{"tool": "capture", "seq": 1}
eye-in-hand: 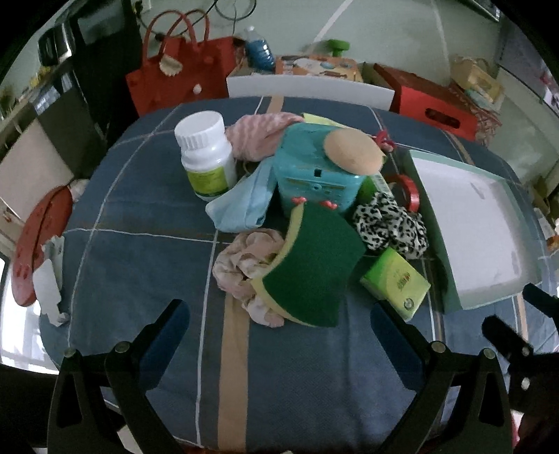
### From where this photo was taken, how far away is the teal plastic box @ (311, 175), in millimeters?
165 mm

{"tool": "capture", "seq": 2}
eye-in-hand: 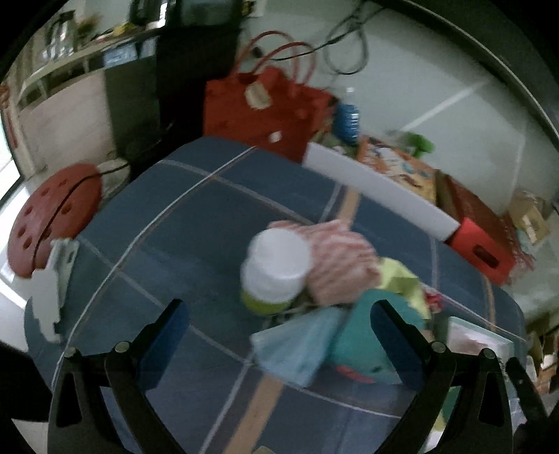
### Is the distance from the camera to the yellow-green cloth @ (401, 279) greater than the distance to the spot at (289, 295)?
yes

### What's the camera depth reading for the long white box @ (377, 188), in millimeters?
421 mm

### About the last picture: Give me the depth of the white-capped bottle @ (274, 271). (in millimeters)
164 mm

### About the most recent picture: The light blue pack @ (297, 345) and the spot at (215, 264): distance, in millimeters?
139 mm

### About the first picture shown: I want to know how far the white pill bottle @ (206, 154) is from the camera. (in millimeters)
186 mm

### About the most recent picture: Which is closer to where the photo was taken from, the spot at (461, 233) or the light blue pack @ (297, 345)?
the light blue pack @ (297, 345)

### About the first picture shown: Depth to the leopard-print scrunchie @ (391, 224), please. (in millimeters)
179 mm

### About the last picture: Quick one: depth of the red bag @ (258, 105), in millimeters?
419 mm

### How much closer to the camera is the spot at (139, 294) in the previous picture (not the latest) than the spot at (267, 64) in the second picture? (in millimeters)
365 mm

